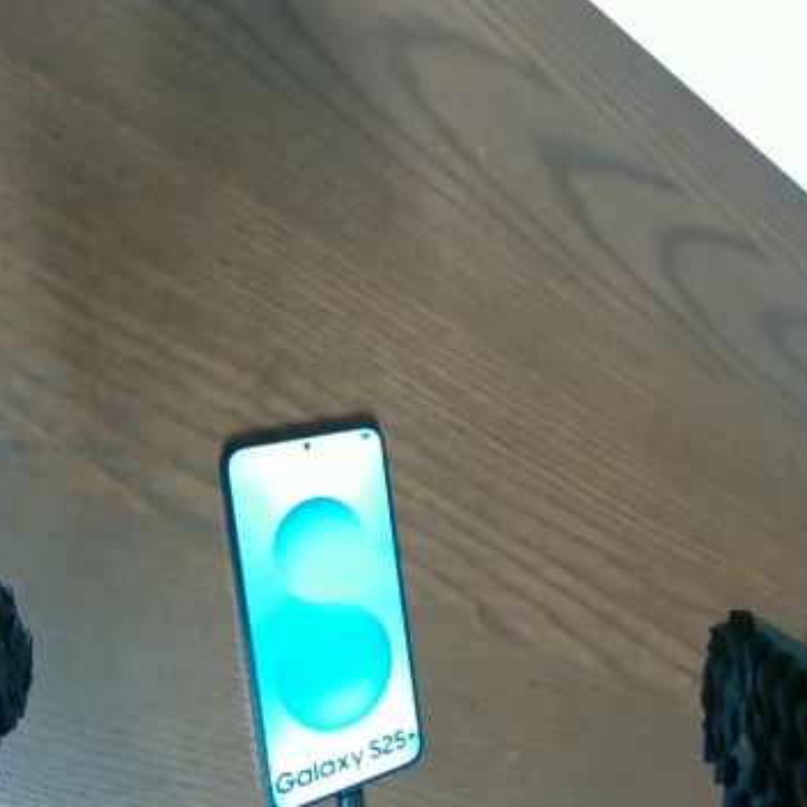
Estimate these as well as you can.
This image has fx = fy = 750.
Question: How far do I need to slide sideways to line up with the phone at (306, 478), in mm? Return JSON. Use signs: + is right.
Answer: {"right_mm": -26}

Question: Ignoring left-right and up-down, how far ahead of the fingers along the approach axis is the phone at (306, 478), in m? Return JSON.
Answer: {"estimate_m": 0.203}

